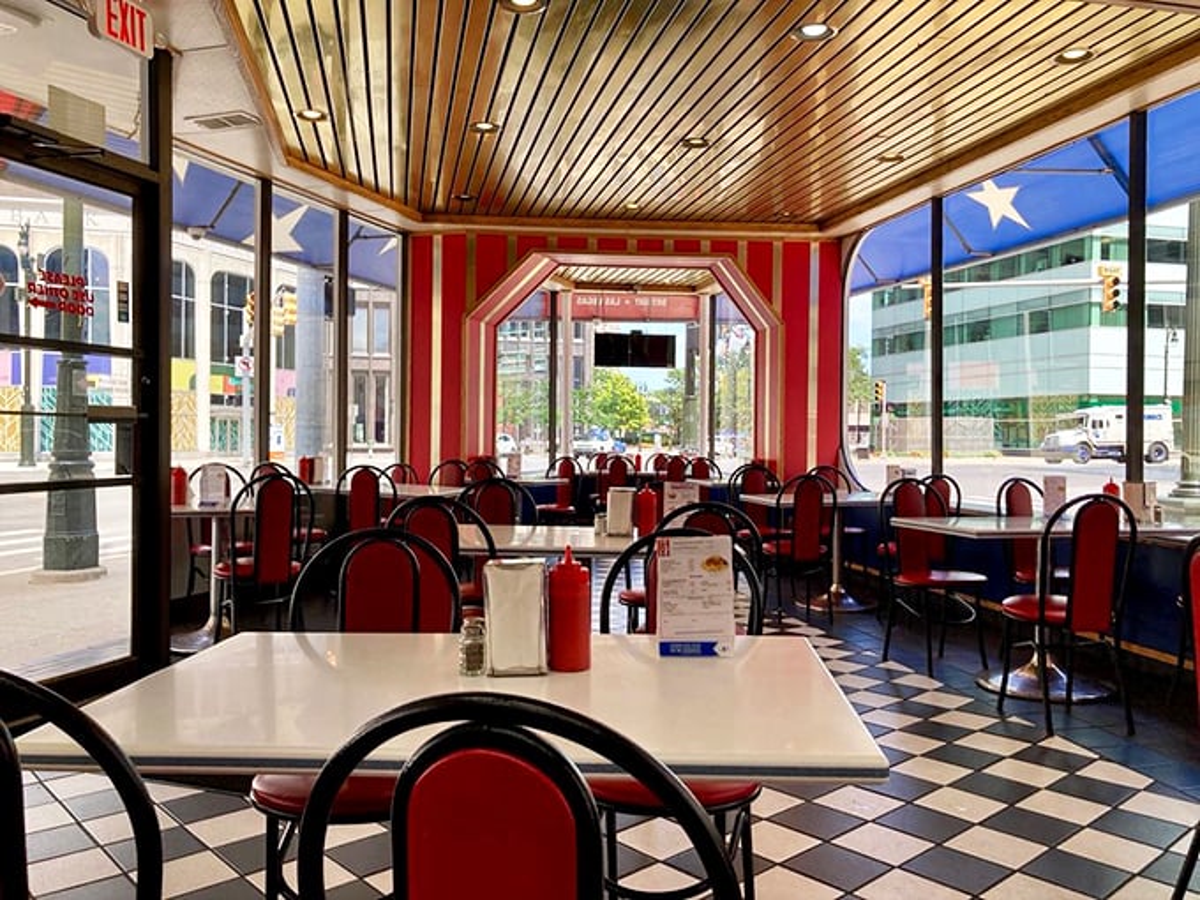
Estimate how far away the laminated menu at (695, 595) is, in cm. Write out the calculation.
Edges: (695, 536), (695, 656)
Actual size ≈ 27.1 cm
Apparent size = 656 - 536 = 120 px
Focal length ≈ 990 px
Depth = focal length * actual size / apparent size = 990 * 27.1 / 120 = 223.6 cm
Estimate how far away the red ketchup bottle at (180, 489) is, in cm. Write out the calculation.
Edges: (179, 465), (179, 507)
Actual size ≈ 24.5 cm
Apparent size = 507 - 465 = 42 px
Depth = focal length * actual size / apparent size = 990 * 24.5 / 42 = 577.5 cm
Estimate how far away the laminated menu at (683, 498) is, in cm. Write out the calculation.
Edges: (662, 499), (699, 499)
Actual size ≈ 17.8 cm
Apparent size = 699 - 662 = 37 px
Depth = focal length * actual size / apparent size = 990 * 17.8 / 37 = 476.3 cm
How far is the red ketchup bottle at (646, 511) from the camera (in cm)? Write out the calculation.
Edges: (646, 485), (646, 535)
Actual size ≈ 23.8 cm
Apparent size = 535 - 485 = 50 px
Depth = focal length * actual size / apparent size = 990 * 23.8 / 50 = 471.2 cm
